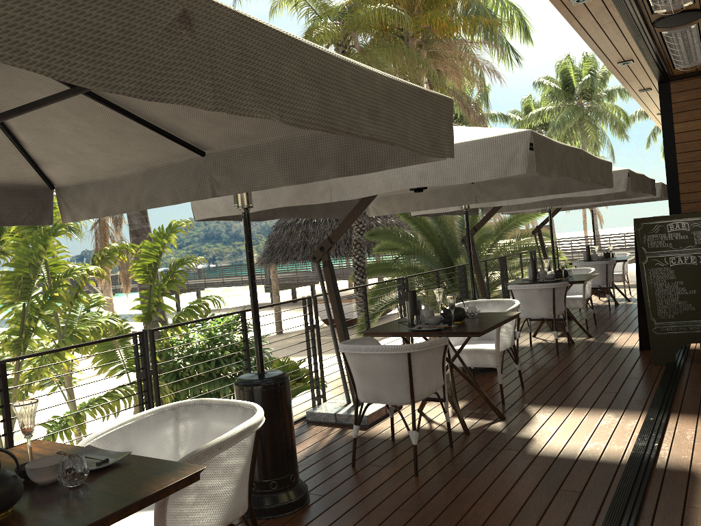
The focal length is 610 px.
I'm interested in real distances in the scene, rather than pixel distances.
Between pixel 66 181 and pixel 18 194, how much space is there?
241 mm

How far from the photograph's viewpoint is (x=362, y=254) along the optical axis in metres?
14.4

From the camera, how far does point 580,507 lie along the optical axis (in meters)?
3.00

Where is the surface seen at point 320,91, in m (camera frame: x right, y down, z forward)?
(-0.07, -0.37, 1.41)

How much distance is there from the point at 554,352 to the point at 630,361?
900mm

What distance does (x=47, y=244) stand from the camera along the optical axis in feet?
25.1

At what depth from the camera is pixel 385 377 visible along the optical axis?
3.65 m

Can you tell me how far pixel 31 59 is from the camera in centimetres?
82

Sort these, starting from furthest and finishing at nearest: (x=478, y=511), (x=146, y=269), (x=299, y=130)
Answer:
(x=146, y=269) → (x=478, y=511) → (x=299, y=130)

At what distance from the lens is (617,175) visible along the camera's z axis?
5874 millimetres

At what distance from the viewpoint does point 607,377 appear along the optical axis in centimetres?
542

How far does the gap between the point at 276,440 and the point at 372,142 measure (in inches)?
69.9

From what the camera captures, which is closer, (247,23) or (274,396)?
(247,23)

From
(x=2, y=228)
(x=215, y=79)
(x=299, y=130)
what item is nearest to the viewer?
(x=215, y=79)

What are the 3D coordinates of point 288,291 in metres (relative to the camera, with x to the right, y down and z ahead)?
(-5.87, 3.79, 57.55)

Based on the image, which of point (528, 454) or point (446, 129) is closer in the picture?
point (446, 129)

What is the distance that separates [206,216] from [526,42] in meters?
22.4

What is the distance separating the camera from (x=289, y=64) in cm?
132

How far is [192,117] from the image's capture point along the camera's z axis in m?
2.41

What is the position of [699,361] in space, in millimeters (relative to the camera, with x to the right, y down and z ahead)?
(3262, 1034, 5677)

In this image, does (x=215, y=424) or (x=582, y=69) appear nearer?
(x=215, y=424)

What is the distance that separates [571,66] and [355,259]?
37601mm

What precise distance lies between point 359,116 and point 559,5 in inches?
138
